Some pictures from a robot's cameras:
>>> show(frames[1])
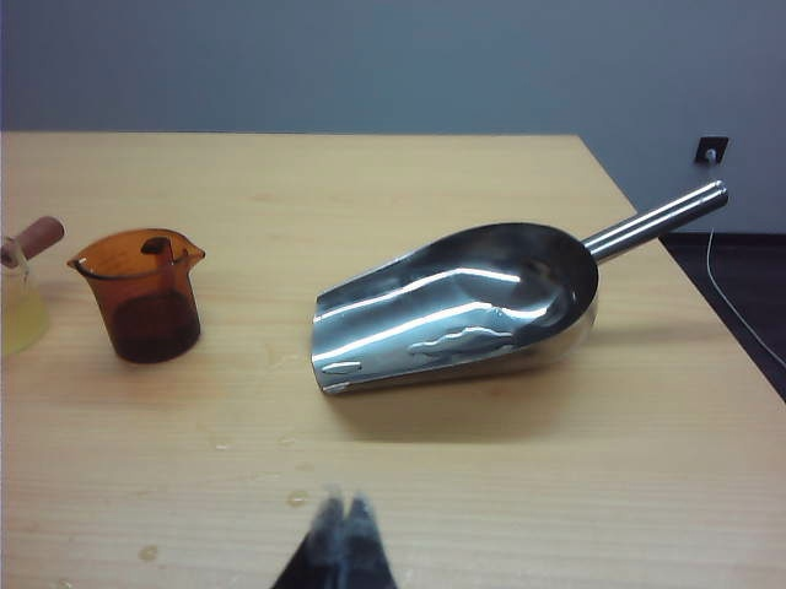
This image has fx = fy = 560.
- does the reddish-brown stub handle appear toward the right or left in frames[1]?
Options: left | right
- left
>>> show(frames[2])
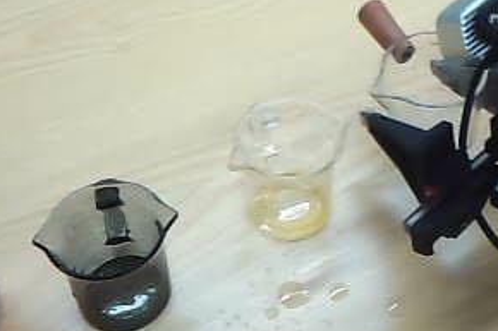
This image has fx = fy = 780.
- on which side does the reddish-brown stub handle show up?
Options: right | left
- right
